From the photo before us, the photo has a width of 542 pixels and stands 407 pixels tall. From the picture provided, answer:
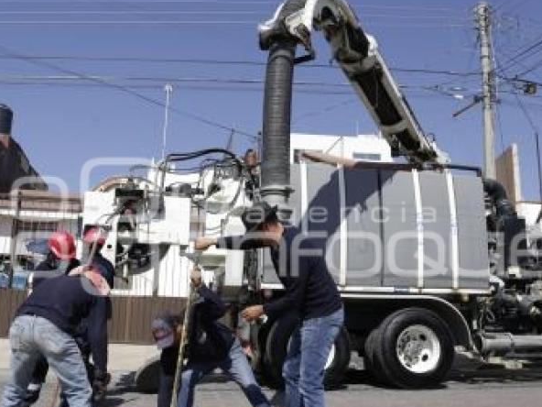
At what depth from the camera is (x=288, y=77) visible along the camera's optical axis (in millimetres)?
7478

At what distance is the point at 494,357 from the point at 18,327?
660 cm

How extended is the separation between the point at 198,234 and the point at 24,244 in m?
6.08

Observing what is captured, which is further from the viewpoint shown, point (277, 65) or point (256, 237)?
point (277, 65)

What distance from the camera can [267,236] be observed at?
469 cm

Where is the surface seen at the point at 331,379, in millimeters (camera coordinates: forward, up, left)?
(7747, -2240, -778)

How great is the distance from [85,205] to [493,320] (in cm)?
603

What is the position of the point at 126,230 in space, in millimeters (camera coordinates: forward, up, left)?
(8236, -365, 1943)

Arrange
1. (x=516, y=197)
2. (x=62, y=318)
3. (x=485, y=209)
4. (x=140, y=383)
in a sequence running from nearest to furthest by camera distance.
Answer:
(x=62, y=318), (x=140, y=383), (x=485, y=209), (x=516, y=197)

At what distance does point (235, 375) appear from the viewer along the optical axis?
5.19 metres

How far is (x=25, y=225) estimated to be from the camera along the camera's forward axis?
530 inches

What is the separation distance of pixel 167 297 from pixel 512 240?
7345 millimetres

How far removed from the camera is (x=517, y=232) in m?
8.92

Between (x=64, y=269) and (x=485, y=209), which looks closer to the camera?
(x=64, y=269)

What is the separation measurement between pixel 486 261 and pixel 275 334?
314cm

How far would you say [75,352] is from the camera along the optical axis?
432 centimetres

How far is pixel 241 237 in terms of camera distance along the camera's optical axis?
5293mm

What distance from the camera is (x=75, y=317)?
14.5 ft

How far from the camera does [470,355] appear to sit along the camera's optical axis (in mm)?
8345

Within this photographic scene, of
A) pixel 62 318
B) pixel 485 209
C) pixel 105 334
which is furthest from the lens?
pixel 485 209

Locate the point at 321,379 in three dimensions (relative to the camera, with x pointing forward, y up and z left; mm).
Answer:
(4388, -1275, -368)

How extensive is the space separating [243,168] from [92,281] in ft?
14.8

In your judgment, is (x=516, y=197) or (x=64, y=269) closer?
(x=64, y=269)
